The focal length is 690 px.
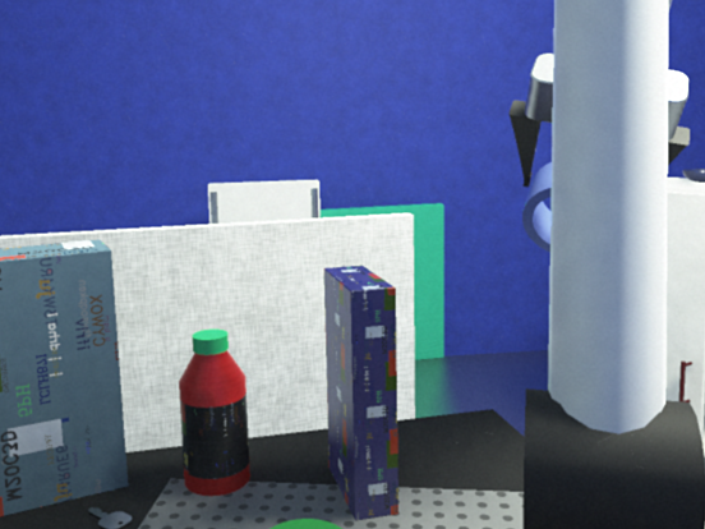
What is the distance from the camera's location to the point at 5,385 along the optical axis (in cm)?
53.5

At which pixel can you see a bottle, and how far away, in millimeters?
[213,418], 568 millimeters

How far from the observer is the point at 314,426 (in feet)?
3.30

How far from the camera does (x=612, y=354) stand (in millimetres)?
390

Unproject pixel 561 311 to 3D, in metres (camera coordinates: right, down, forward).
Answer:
(0.121, 0.027, 0.409)

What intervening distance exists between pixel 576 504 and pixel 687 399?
146.8cm

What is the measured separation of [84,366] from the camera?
56.2 centimetres

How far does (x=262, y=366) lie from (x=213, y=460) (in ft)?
1.30

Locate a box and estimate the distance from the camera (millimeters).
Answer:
(3, 380), 534 millimeters

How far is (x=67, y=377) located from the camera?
556mm

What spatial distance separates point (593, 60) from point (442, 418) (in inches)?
17.14

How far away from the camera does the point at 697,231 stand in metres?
1.60

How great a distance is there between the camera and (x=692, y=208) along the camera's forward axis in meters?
1.60

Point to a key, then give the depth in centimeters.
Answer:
(111, 520), 54.1 centimeters

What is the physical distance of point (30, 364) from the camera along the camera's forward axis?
54.1cm

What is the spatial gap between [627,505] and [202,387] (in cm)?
32.6

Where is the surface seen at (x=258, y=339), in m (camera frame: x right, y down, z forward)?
(-0.132, 0.104, 0.961)
